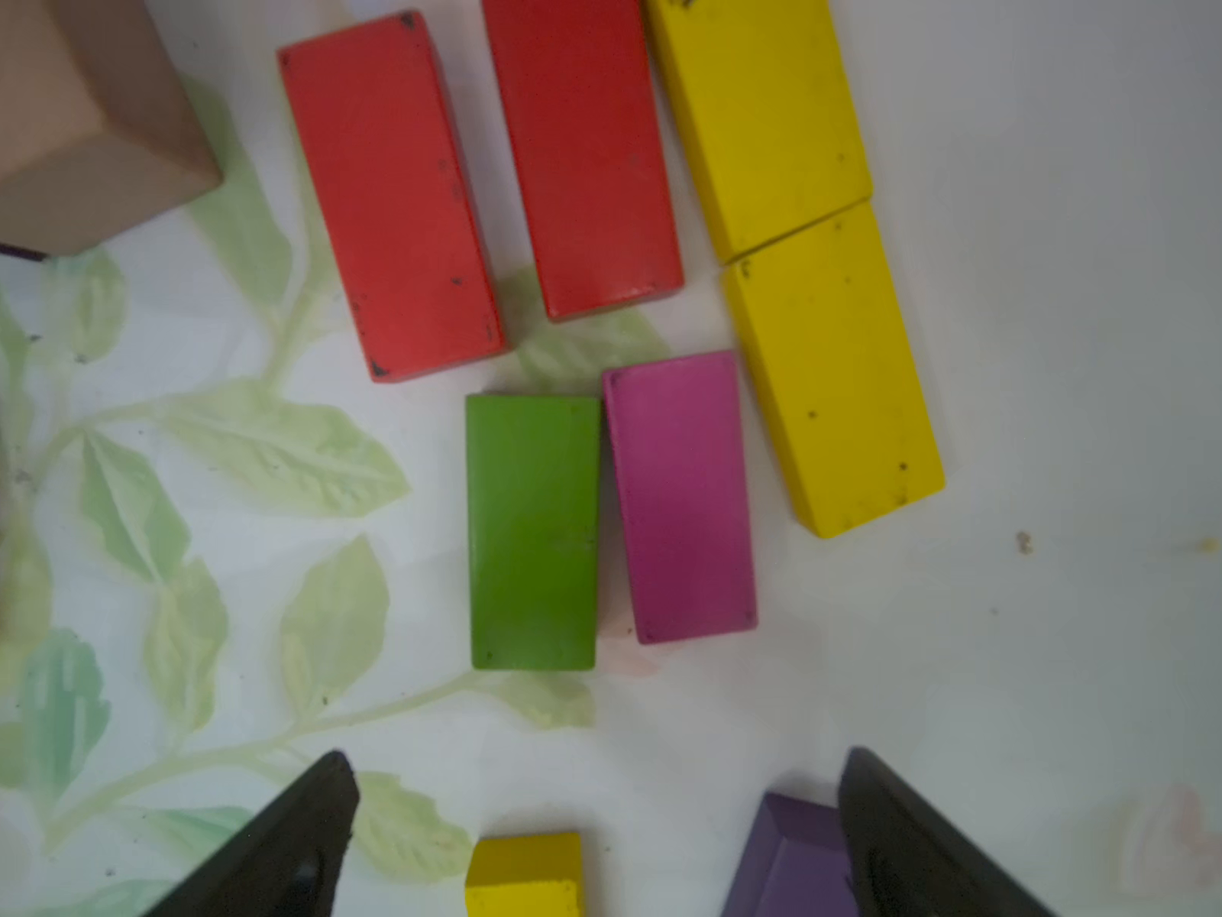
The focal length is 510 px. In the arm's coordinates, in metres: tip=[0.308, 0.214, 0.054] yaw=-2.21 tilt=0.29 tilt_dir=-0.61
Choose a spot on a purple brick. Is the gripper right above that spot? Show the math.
Purple brick: at (672, 403)
Where the gripper would land: (600, 653)
Offset right in the picture ≈ 0.016 m
Offset up in the picture ≈ 0.063 m
Picture right, in the arm's axes = (cos(yaw), sin(yaw)) = (cos(-2.21), sin(-2.21)) = (-0.597, -0.803)
Picture up, in the arm's axes = (-sin(yaw), cos(yaw)) = (0.803, -0.597)
Move = offset right * picture right + offset up * picture up = 0.016 * (-0.597, -0.803) + 0.063 * (0.803, -0.597) = (0.041, -0.050) m
Target = tip + move = (0.308, 0.214) + (0.041, -0.050) = (0.349, 0.164) m
Distance to move = sqrt(0.041^2 + (-0.050)^2) = 0.065 m
Lined up (within 0.02 m)? 0.065 >= 0.02, so no
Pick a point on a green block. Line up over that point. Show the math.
Green block: at (529, 437)
Where the gripper would land: (600, 653)
Offset right in the picture ≈ -0.015 m
Offset up in the picture ≈ 0.055 m
Picture right, in the arm's axes = (cos(yaw), sin(yaw)) = (cos(-2.21), sin(-2.21)) = (-0.597, -0.803)
Picture up, in the arm's axes = (-sin(yaw), cos(yaw)) = (0.803, -0.597)
Move = offset right * picture right + offset up * picture up = -0.015 * (-0.597, -0.803) + 0.055 * (0.803, -0.597) = (0.053, -0.021) m
Target = tip + move = (0.308, 0.214) + (0.053, -0.021) = (0.361, 0.193) m
Distance to move = sqrt(0.053^2 + (-0.021)^2) = 0.057 m
Lined up before the move (within 0.02 m)? 0.057 >= 0.02, so no
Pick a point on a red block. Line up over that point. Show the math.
Red block: at (361, 78)
Where the gripper would land: (600, 653)
Offset right in the picture ≈ -0.046 m
Offset up in the picture ≈ 0.120 m
Picture right, in the arm's axes = (cos(yaw), sin(yaw)) = (cos(-2.21), sin(-2.21)) = (-0.597, -0.803)
Picture up, in the arm's axes = (-sin(yaw), cos(yaw)) = (0.803, -0.597)
Move = offset right * picture right + offset up * picture up = -0.046 * (-0.597, -0.803) + 0.120 * (0.803, -0.597) = (0.124, -0.035) m
Target = tip + move = (0.308, 0.214) + (0.124, -0.035) = (0.432, 0.179) m
Distance to move = sqrt(0.124^2 + (-0.035)^2) = 0.129 m
Lined up before the move (within 0.02 m)? 0.129 >= 0.02, so no
